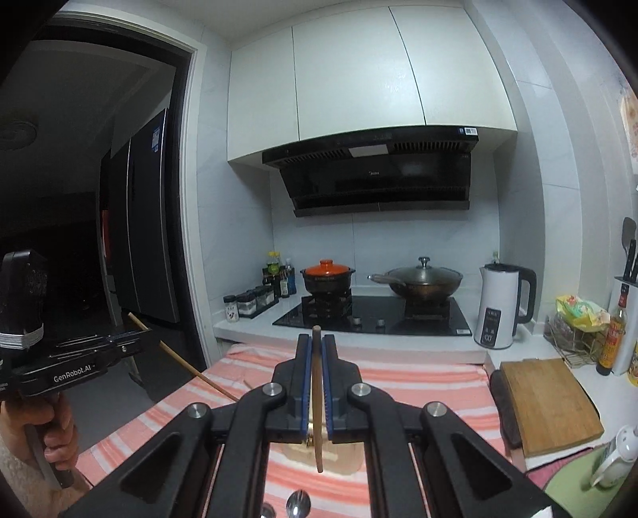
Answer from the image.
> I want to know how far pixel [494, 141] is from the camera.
around 71.7 cm
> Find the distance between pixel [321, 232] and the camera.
around 134.2 cm
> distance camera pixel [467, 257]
around 106.8 cm
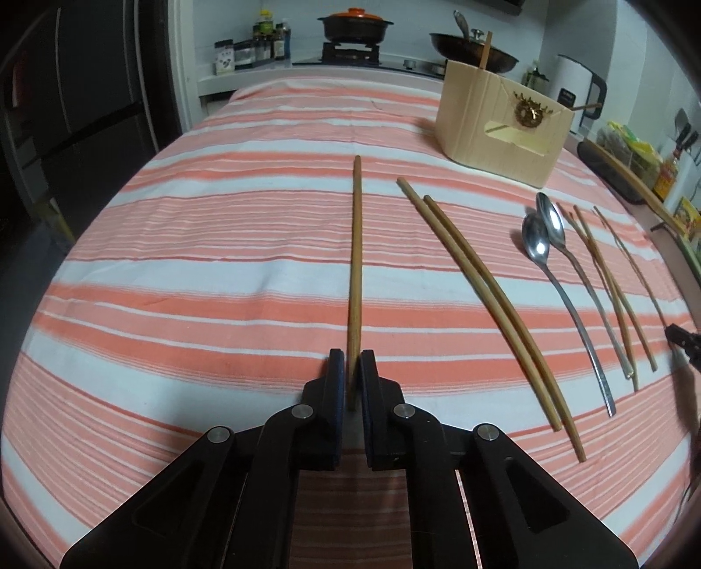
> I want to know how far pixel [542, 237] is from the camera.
around 18.1 cm
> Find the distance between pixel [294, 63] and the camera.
around 55.7 cm
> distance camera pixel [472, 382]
around 12.4 cm
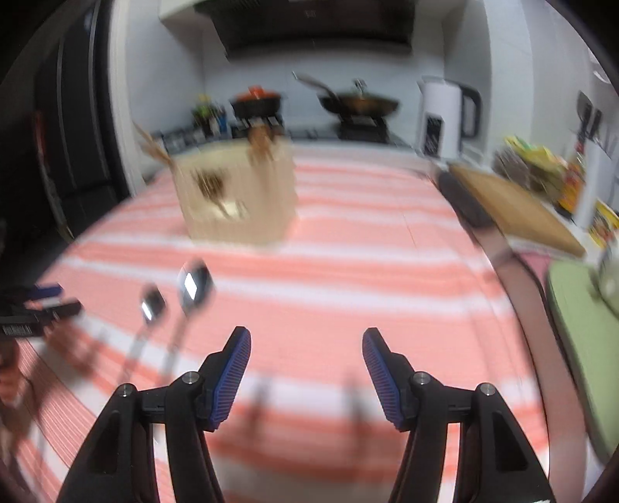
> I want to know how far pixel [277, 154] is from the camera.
around 26.6 cm
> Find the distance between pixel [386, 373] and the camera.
around 8.1 cm
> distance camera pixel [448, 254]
around 28.7 cm
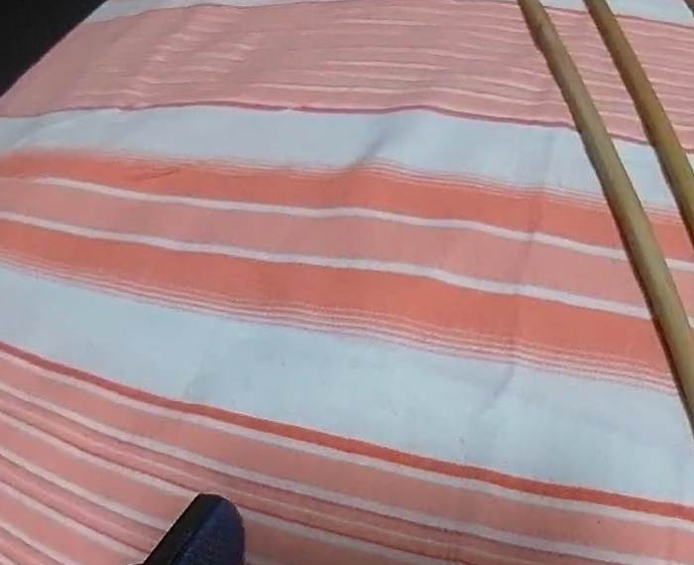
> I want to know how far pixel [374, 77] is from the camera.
around 20.7 cm
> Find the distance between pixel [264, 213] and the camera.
around 17.3 cm
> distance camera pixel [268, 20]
around 25.6 cm
